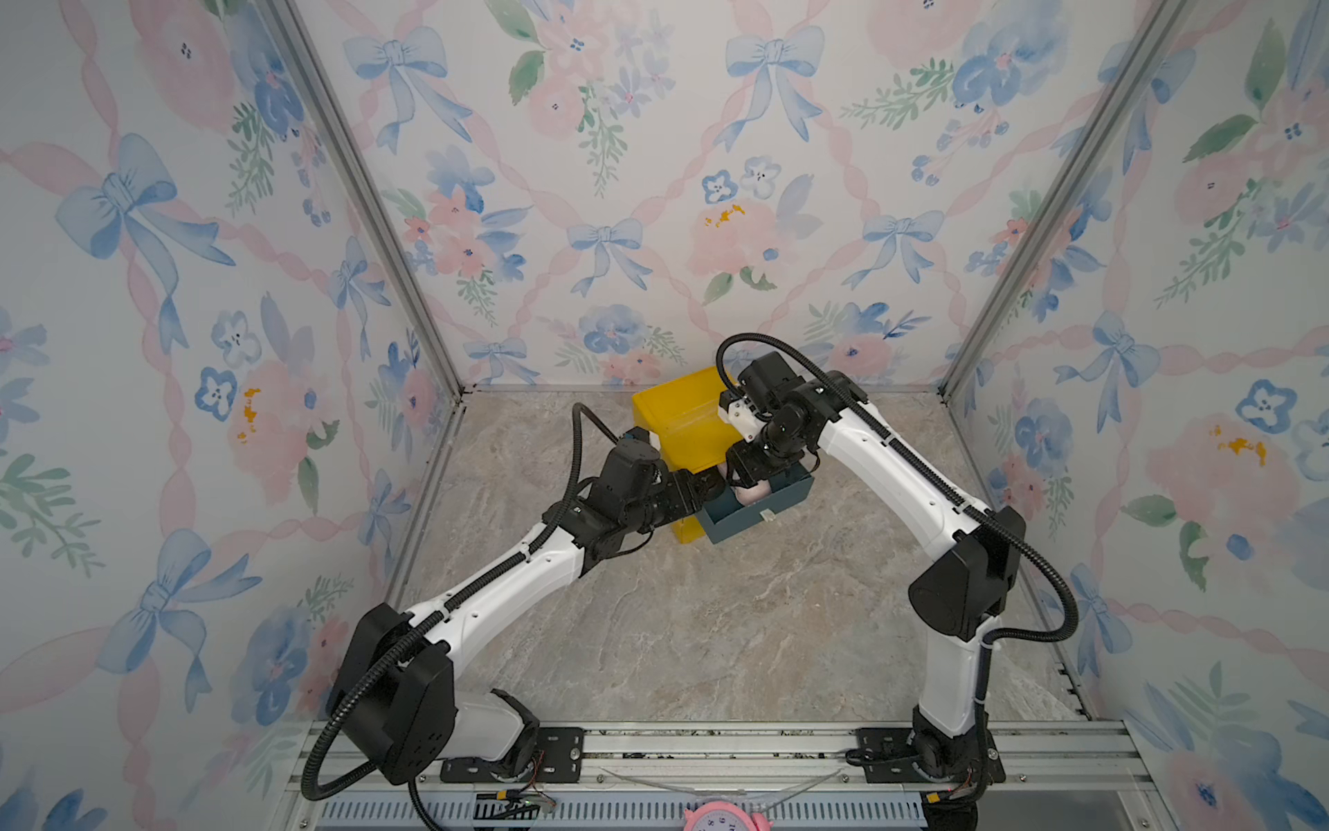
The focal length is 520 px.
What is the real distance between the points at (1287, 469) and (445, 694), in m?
0.89
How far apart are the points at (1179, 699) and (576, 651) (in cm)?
86.1
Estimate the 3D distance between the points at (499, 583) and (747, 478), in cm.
38.2
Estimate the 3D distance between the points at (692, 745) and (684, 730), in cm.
2.3
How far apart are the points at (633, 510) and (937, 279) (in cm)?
82.2
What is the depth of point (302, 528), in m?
0.75
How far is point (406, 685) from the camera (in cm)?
41.1
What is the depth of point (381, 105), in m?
0.81
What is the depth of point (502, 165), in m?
0.88
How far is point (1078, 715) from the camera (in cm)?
81.3
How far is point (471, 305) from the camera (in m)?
1.10
